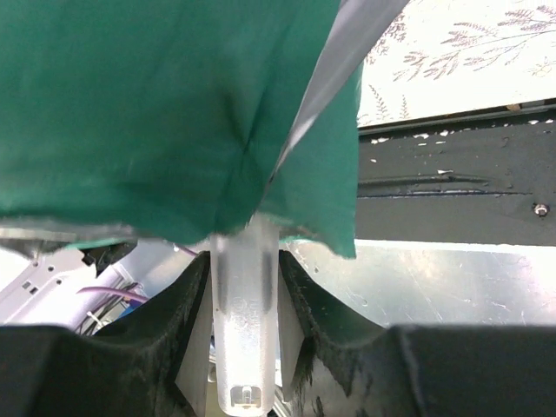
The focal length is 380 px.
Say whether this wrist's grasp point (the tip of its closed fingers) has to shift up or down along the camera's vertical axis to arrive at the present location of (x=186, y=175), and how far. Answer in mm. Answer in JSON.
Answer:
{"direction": "up", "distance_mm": 27}

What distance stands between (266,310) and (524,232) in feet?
0.962

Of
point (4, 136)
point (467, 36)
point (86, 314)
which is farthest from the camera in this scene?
point (86, 314)

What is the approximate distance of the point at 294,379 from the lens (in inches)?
3.42

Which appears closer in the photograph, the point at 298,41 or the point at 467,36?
the point at 298,41

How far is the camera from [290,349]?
0.298 feet

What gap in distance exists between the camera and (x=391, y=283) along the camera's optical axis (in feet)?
1.478

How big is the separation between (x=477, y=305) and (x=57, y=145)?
0.443m

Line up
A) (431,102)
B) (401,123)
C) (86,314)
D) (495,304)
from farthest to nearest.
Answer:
(86,314) → (495,304) → (401,123) → (431,102)

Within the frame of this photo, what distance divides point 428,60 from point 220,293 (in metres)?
0.242

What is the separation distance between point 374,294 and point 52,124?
0.458 metres

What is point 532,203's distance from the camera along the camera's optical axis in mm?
314

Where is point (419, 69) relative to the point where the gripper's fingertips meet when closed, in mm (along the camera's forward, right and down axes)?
(140, 117, -123)

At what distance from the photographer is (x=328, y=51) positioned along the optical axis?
86 mm

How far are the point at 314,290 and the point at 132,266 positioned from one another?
76.7 centimetres

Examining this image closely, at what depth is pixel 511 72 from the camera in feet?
0.872

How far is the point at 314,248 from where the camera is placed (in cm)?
47.2

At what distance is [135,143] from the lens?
2.84 inches

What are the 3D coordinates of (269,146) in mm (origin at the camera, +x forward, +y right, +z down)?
(88, -2, -14)

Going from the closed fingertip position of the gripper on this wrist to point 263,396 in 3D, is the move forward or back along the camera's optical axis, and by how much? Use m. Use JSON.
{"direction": "back", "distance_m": 0.022}

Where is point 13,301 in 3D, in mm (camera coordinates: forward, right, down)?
(381, -287, 100)

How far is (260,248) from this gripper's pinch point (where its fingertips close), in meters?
0.019

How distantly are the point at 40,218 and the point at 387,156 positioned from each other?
1.042 feet

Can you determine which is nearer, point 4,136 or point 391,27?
point 4,136

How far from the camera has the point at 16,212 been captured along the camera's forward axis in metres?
0.064

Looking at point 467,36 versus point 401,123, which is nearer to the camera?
point 467,36

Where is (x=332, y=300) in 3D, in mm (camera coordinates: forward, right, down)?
(94, 13, 23)
